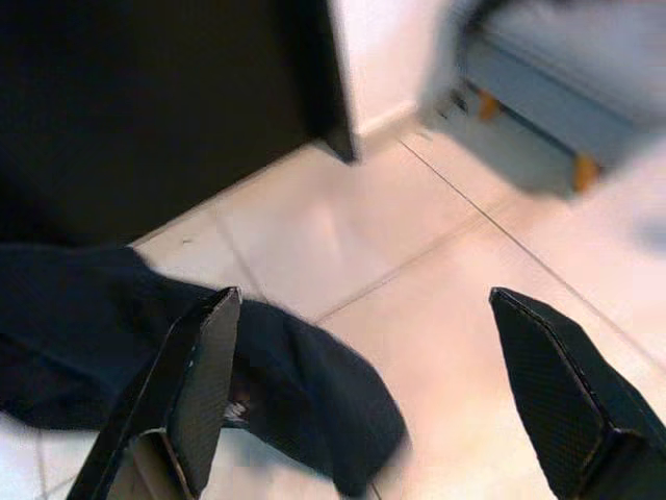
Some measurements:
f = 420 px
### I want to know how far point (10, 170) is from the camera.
It's about 80.9 centimetres away.

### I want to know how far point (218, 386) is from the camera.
It's about 9.1 centimetres away.

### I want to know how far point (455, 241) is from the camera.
It's about 91.9 centimetres away.

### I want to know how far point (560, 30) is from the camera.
It's about 78.2 centimetres away.

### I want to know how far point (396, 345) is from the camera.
It's about 83.1 centimetres away.

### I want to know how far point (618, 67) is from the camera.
It's about 75.8 centimetres away.

